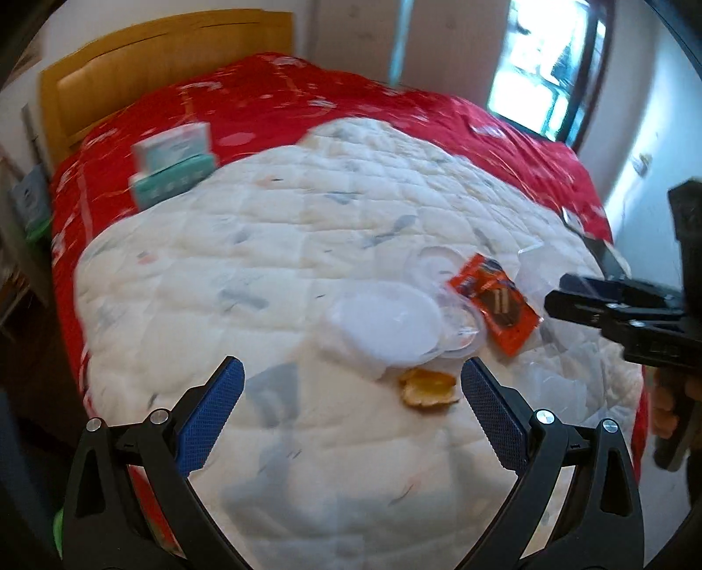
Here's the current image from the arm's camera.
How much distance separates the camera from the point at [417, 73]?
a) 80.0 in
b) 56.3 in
b) 56.3 in
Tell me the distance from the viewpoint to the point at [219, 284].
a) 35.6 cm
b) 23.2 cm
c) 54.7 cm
b) 23.2 cm
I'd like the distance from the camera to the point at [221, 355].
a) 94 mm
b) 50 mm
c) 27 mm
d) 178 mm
d) 178 mm
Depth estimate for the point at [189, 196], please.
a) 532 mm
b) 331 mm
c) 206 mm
b) 331 mm
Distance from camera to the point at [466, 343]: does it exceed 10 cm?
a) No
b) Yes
b) Yes
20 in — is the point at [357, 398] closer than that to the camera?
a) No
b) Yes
b) Yes
